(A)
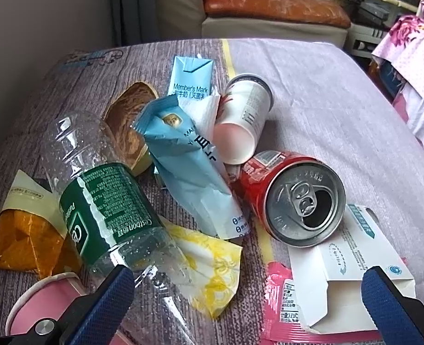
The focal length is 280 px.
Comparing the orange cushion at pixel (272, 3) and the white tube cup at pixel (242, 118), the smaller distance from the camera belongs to the white tube cup.
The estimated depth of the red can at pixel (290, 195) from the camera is 0.160 m.
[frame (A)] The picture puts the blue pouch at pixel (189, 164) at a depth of 0.188 m.
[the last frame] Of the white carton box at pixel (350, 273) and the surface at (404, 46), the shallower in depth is the white carton box at pixel (350, 273).
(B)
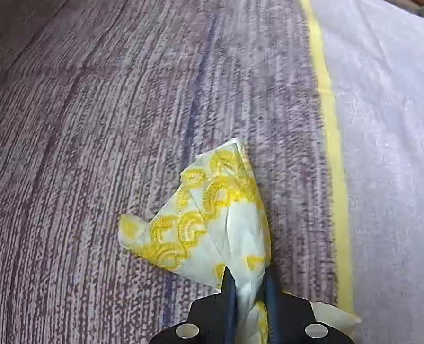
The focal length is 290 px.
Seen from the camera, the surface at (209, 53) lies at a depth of 0.200 m.
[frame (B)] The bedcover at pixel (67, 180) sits 0.147 m from the camera.
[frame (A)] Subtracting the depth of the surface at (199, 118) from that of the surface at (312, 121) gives 0.116 m.
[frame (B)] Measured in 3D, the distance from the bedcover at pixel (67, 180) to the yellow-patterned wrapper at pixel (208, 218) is 0.087 m.
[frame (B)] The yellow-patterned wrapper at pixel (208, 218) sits 0.115 m from the camera.
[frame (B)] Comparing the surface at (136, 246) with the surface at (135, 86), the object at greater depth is the surface at (135, 86).
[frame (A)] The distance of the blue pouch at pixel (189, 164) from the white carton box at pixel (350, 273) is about 0.122 m.
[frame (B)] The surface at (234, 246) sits 0.107 m from the camera.
